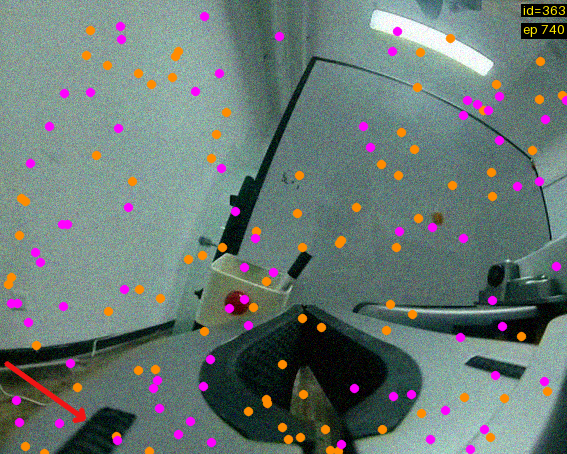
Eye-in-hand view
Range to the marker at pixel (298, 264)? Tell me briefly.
Along the camera's viewing axis, the marker at pixel (298, 264) is 0.255 metres out.

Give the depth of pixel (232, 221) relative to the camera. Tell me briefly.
Pixel (232, 221) sits 0.372 metres from the camera.

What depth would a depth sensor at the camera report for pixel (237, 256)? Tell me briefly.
The camera sees pixel (237, 256) at a depth of 0.367 metres.

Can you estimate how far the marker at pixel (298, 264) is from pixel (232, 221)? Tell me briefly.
Straight-line distance, pixel (232, 221) to the marker at pixel (298, 264): 0.182 metres.

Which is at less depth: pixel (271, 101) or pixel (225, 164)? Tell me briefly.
Comparing pixel (271, 101) with pixel (225, 164), the nearer to the camera is pixel (225, 164).

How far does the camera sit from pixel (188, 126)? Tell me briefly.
Pixel (188, 126) has a depth from the camera of 1.379 metres.

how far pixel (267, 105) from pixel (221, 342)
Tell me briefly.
A straight line from pixel (267, 105) to pixel (221, 342) would be 3.176 metres long.

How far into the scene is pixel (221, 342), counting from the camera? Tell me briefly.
From the viewpoint of this photo, pixel (221, 342) is 0.072 metres away.

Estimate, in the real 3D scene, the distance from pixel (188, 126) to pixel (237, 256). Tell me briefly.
Between pixel (188, 126) and pixel (237, 256), the distance is 1.555 metres.

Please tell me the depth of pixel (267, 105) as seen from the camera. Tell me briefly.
Pixel (267, 105) sits 2.548 metres from the camera.

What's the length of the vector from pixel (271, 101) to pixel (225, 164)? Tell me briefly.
Measured in 3D, the distance from pixel (271, 101) to pixel (225, 164) is 1.459 metres.

